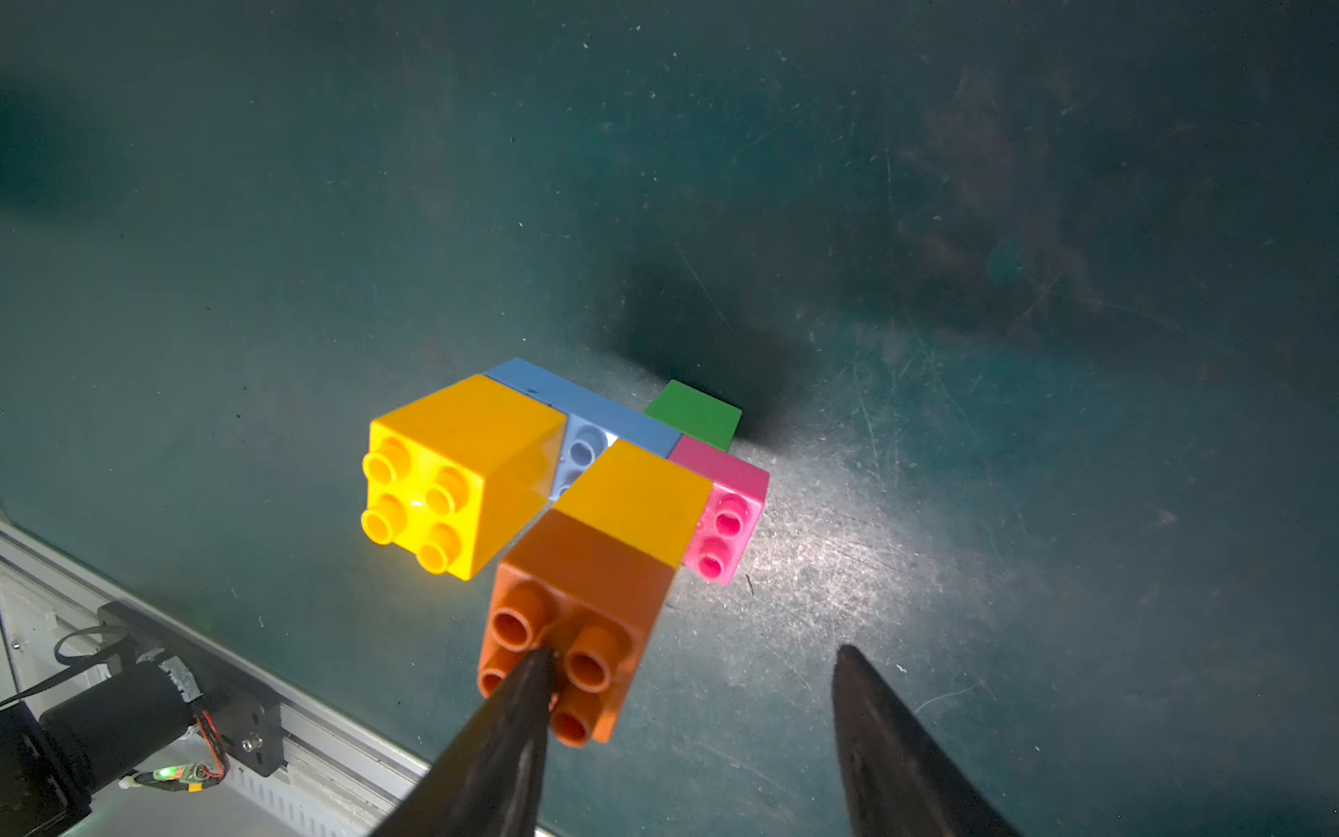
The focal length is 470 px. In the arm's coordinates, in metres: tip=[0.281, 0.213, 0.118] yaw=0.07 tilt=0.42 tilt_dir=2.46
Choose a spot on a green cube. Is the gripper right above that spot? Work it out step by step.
Green cube: pixel (696, 412)
Going straight down, the gripper lands at: (733, 559)
Offset right in the image ≈ -0.024 m
Offset up in the image ≈ 0.035 m
Image right, in the arm's axes = (cos(yaw), sin(yaw)) = (cos(0.07), sin(0.07)) = (0.998, 0.070)
Image up, in the arm's axes = (-sin(yaw), cos(yaw)) = (-0.070, 0.998)
Move = offset right · image right + offset up · image up = -0.024 · (0.998, 0.070) + 0.035 · (-0.070, 0.998) = (-0.026, 0.033) m
Goal = tip + move = (0.281, 0.213) + (-0.026, 0.033) = (0.255, 0.246) m
Distance to move = √((-0.026)² + 0.033²) = 0.042 m
Lined up (within 0.02 m)? 0.042 ≥ 0.02, so no
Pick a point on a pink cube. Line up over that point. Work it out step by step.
Pink cube: pixel (725, 507)
Going straight down, the gripper lands at: (733, 559)
Offset right in the image ≈ -0.003 m
Offset up in the image ≈ 0.016 m
Image right, in the arm's axes = (cos(yaw), sin(yaw)) = (cos(0.07), sin(0.07)) = (0.998, 0.070)
Image up, in the arm's axes = (-sin(yaw), cos(yaw)) = (-0.070, 0.998)
Move = offset right · image right + offset up · image up = -0.003 · (0.998, 0.070) + 0.016 · (-0.070, 0.998) = (-0.004, 0.016) m
Goal = tip + move = (0.281, 0.213) + (-0.004, 0.016) = (0.277, 0.229) m
Distance to move = √((-0.004)² + 0.016²) = 0.016 m
Lined up before the move (within 0.02 m)? 0.016 < 0.02, so yes
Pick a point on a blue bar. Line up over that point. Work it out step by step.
Blue bar: pixel (580, 406)
Going straight down, the gripper lands at: (733, 559)
Offset right in the image ≈ -0.052 m
Offset up in the image ≈ 0.041 m
Image right, in the arm's axes = (cos(yaw), sin(yaw)) = (cos(0.07), sin(0.07)) = (0.998, 0.070)
Image up, in the arm's axes = (-sin(yaw), cos(yaw)) = (-0.070, 0.998)
Move = offset right · image right + offset up · image up = -0.052 · (0.998, 0.070) + 0.041 · (-0.070, 0.998) = (-0.055, 0.037) m
Goal = tip + move = (0.281, 0.213) + (-0.055, 0.037) = (0.226, 0.250) m
Distance to move = √((-0.055)² + 0.037²) = 0.066 m
Lined up before the move (within 0.02 m)? 0.066 ≥ 0.02, so no
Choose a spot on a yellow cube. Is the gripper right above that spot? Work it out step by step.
Yellow cube: pixel (449, 470)
Going straight down, the gripper lands at: (733, 559)
Offset right in the image ≈ -0.064 m
Offset up in the image ≈ 0.033 m
Image right, in the arm's axes = (cos(yaw), sin(yaw)) = (cos(0.07), sin(0.07)) = (0.998, 0.070)
Image up, in the arm's axes = (-sin(yaw), cos(yaw)) = (-0.070, 0.998)
Move = offset right · image right + offset up · image up = -0.064 · (0.998, 0.070) + 0.033 · (-0.070, 0.998) = (-0.066, 0.028) m
Goal = tip + move = (0.281, 0.213) + (-0.066, 0.028) = (0.215, 0.241) m
Distance to move = √((-0.066)² + 0.028²) = 0.072 m
Lined up (within 0.02 m)? 0.072 ≥ 0.02, so no
